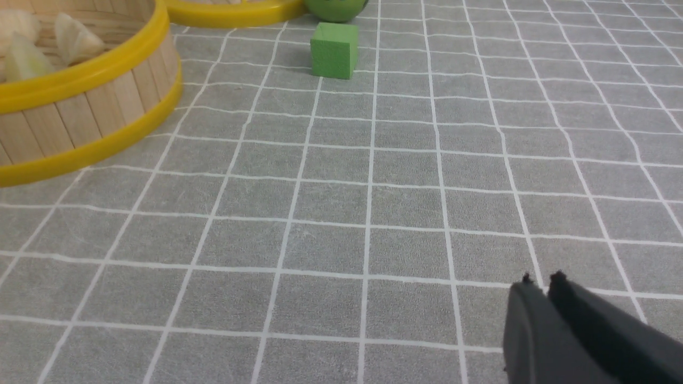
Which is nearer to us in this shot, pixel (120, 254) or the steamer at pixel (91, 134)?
That would be pixel (120, 254).

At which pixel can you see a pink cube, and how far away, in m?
I don't see a pink cube.

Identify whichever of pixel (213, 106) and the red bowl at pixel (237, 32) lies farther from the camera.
This image doesn't seem to have a red bowl in it.

